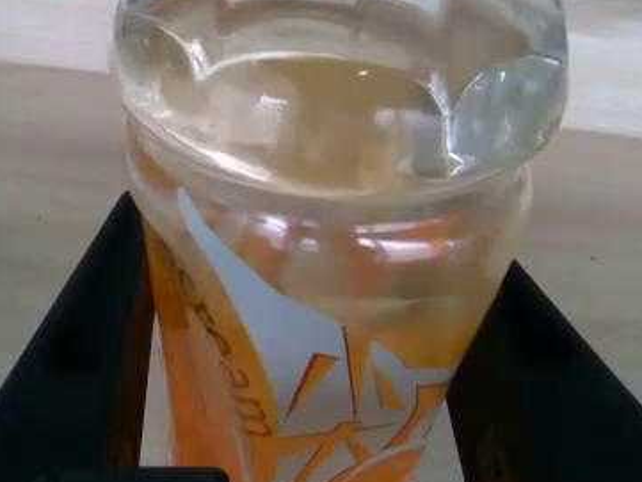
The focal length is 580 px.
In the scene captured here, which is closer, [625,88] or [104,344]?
[104,344]

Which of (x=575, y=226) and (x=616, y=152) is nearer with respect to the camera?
(x=575, y=226)

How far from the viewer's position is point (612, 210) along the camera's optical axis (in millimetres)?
400

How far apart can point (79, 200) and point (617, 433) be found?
0.302m

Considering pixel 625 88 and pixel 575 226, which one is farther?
pixel 625 88

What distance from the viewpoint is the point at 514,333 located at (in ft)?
0.309

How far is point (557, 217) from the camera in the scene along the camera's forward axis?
1.260 ft

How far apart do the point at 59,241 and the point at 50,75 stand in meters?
0.209

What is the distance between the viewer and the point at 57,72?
1.451ft

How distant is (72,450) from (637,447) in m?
0.068

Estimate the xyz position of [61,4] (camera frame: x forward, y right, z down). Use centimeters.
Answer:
(42.0, -19.9, -18.2)

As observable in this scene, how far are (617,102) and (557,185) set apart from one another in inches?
4.43

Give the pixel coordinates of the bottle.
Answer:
[338,111]

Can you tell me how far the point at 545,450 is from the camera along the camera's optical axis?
7.6 cm

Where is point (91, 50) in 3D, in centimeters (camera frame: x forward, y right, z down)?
(44.2, -18.3, -15.2)

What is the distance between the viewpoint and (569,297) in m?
0.328

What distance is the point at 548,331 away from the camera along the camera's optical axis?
94mm

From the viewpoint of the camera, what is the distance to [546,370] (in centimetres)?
8.7
